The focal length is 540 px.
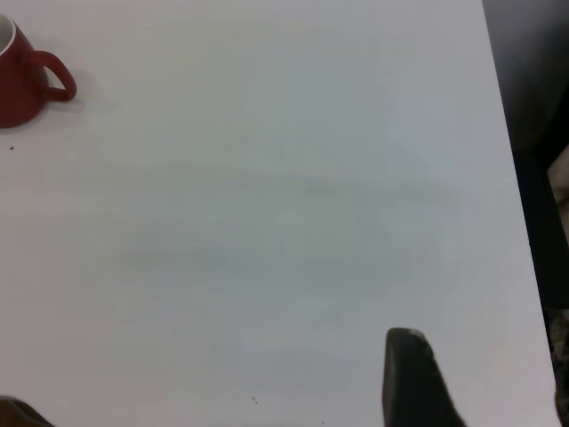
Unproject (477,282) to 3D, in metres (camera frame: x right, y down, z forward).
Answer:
(0.181, 0.059, 0.497)

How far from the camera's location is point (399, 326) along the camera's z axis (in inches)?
18.70

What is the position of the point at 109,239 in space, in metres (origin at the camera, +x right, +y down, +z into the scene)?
(-0.158, 0.020, 0.506)

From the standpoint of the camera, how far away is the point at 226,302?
18.92 inches

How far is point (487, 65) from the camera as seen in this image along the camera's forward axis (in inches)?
24.55

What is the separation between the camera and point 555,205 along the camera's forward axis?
2.783 feet

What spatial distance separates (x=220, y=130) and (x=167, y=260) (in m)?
0.15

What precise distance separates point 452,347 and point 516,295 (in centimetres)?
8.1

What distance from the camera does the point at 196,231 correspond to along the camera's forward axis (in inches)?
20.19

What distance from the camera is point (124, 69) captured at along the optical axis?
60.5cm

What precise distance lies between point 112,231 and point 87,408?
158 mm

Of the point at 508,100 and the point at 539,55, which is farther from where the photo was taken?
the point at 508,100

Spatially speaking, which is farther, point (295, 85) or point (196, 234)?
point (295, 85)

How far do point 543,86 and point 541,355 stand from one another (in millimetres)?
708

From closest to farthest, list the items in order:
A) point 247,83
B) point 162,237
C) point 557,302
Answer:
point 162,237, point 247,83, point 557,302

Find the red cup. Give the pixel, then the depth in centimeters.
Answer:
(22, 84), 52.9 centimeters

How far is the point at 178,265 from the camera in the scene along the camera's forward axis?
0.50 metres

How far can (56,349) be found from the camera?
457 mm
